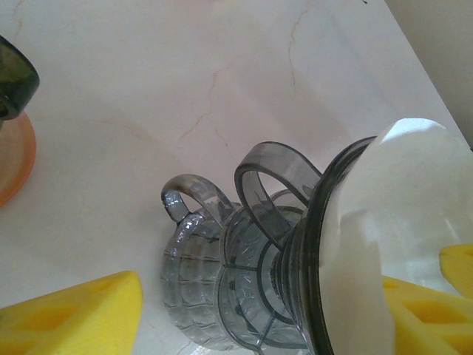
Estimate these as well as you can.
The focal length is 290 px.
### Moving from the filter at (392, 214) to the dripper at (230, 289), does the horizontal pixel coordinate increase?
no

### Scrolling through this picture from its upper end, which of the filter at (392, 214) or the dripper at (230, 289) do you come across first?
the filter

### Swinging the camera right or left would put the filter at (392, 214) farther from the centre of view. Which is it?
left

### For a person standing opposite the camera and facing it, which side of the orange disc at (11, 158) is the dripper at (230, 289) on from their point of view, right or left?
left

### Starting a slow upward pan at the bottom of the picture, which would a viewer see before the other: the dripper at (230, 289) or the orange disc at (11, 158)?
the dripper

### If the orange disc at (11, 158) were slid left in the camera's view with the gripper held still, would the two get closer?
no

